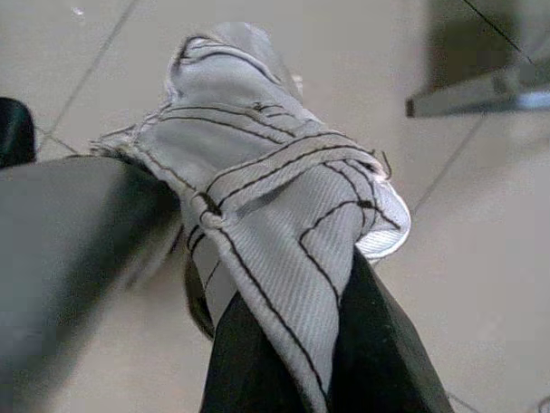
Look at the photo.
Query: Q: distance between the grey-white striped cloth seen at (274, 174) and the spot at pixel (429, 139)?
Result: about 62.5 cm
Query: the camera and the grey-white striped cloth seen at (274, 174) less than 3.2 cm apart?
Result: no
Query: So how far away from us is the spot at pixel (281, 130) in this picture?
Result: about 12.1 cm
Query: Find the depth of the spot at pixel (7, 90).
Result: about 53.7 cm
